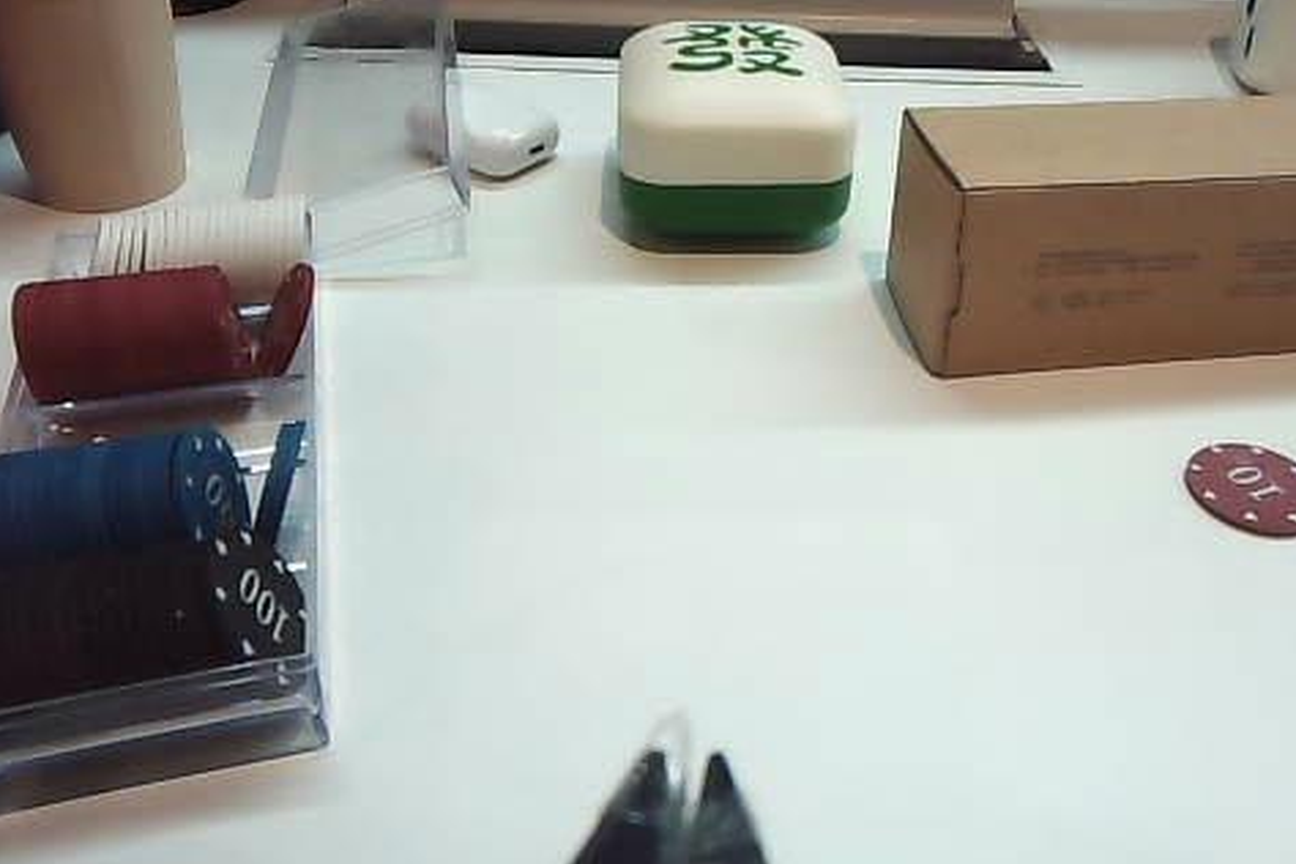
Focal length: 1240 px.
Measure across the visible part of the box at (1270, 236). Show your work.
True size ≈ 9.0 cm
Edges: (1265, 96), (1275, 353)
Size in the image = sqrt((1275 - 1265)^2 + (353 - 96)^2) = 257 px
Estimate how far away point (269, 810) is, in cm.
25.4
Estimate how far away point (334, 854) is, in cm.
24.6
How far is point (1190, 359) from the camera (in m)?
0.413
